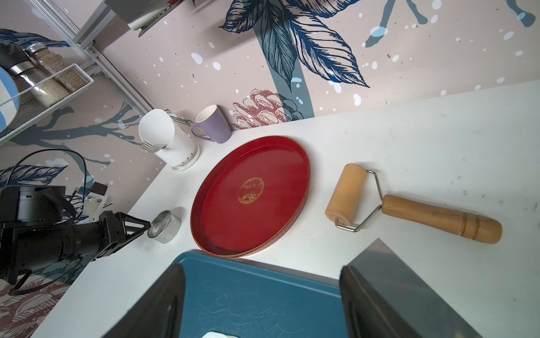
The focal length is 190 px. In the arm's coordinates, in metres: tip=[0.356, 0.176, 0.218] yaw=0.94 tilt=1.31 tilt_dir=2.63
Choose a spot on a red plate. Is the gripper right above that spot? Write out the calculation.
Red plate: pixel (252, 194)
Where the gripper would land: below the picture
Offset right in the picture ≈ -0.136 m
Offset up in the picture ≈ 0.246 m
Picture right, in the arm's axes = (cos(yaw), sin(yaw)) = (cos(0.94), sin(0.94)) = (0.590, 0.808)
Picture up, in the arm's axes = (-sin(yaw), cos(yaw)) = (-0.808, 0.590)
Move = offset right × picture right + offset up × picture up = -0.136 × (0.590, 0.808) + 0.246 × (-0.808, 0.590) = (-0.279, 0.035) m
Goal = tip + move = (0.356, 0.176) + (-0.279, 0.035) = (0.077, 0.211) m
Distance to move = √((-0.279)² + 0.035²) = 0.281 m
Lined up (within 0.02 m)? 0.281 ≥ 0.02, so no
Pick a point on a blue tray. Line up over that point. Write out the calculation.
Blue tray: pixel (242, 300)
Where the gripper would land: below the picture
Offset right in the picture ≈ -0.137 m
Offset up in the picture ≈ 0.049 m
Picture right, in the arm's axes = (cos(yaw), sin(yaw)) = (cos(0.94), sin(0.94)) = (0.590, 0.808)
Picture up, in the arm's axes = (-sin(yaw), cos(yaw)) = (-0.808, 0.590)
Move = offset right × picture right + offset up × picture up = -0.137 × (0.590, 0.808) + 0.049 × (-0.808, 0.590) = (-0.120, -0.082) m
Goal = tip + move = (0.356, 0.176) + (-0.120, -0.082) = (0.236, 0.094) m
Distance to move = √((-0.120)² + (-0.082)²) = 0.145 m
Lined up to begin with (within 0.02 m)? 0.145 ≥ 0.02, so no
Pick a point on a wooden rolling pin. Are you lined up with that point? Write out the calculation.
Wooden rolling pin: pixel (479, 228)
Where the gripper would land: below the picture
Offset right in the picture ≈ 0.181 m
Offset up in the picture ≈ 0.080 m
Picture right, in the arm's axes = (cos(yaw), sin(yaw)) = (cos(0.94), sin(0.94)) = (0.590, 0.808)
Picture up, in the arm's axes = (-sin(yaw), cos(yaw)) = (-0.808, 0.590)
Move = offset right × picture right + offset up × picture up = 0.181 × (0.590, 0.808) + 0.080 × (-0.808, 0.590) = (0.042, 0.193) m
Goal = tip + move = (0.356, 0.176) + (0.042, 0.193) = (0.398, 0.369) m
Distance to move = √(0.042² + 0.193²) = 0.198 m
Lined up (within 0.02 m)? 0.198 ≥ 0.02, so no
